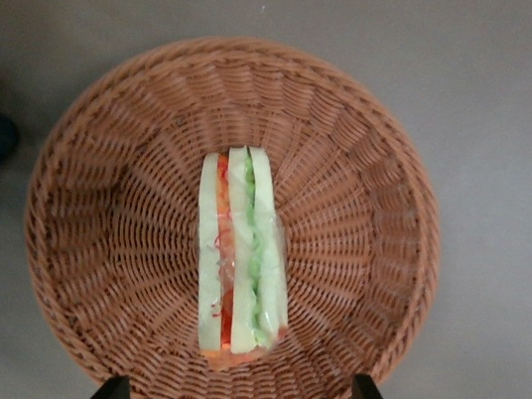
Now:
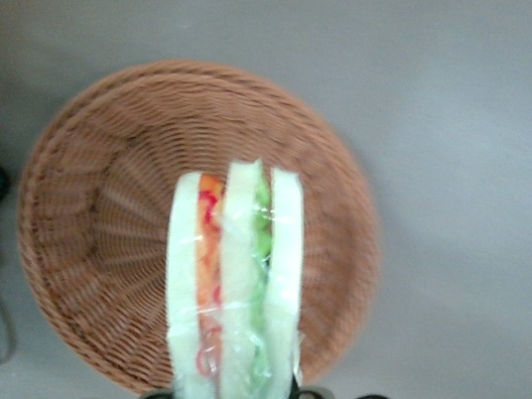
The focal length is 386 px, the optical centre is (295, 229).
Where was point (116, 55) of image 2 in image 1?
[179, 24]
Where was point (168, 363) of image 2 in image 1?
[173, 377]
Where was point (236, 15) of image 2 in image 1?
[320, 10]
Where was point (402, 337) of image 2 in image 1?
[424, 378]
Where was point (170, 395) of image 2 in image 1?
on the gripper
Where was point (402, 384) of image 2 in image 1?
out of view
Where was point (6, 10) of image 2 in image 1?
out of view
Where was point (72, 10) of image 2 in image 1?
out of view
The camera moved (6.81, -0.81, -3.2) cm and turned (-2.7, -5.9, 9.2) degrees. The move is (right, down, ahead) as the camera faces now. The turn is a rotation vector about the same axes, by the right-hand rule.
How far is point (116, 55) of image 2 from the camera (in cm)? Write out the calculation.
In image 1: (179, 24)
Lens distortion: small
With the camera's turn undone = (179, 24) rotated by (2.7, 5.9, -9.2) degrees = (186, 25)
Disparity in x = 186 - 116 = 70 px
Pixels from centre = 186 - 295 = -109 px
Depth = (focal length * move right - pixels from centre * move ahead) / disparity = (386 * 6.81 - (-109) * (-3.2)) / 70 = (2628.66 - 348.8) / 70 = 2279.86 / 70 = 32.6 cm
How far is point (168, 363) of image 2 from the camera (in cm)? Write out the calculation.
In image 1: (173, 377)
Lens distortion: small
With the camera's turn undone = (173, 377) rotated by (2.7, 5.9, -9.2) degrees = (240, 367)
Disparity in x = 240 - 168 = 72 px
Pixels from centre = 240 - 295 = -55 px
Depth = (focal length * move right - pixels from centre * move ahead) / disparity = (386 * 6.81 - (-55) * (-3.2)) / 72 = (2628.66 - 176) / 72 = 2452.66 / 72 = 34.1 cm
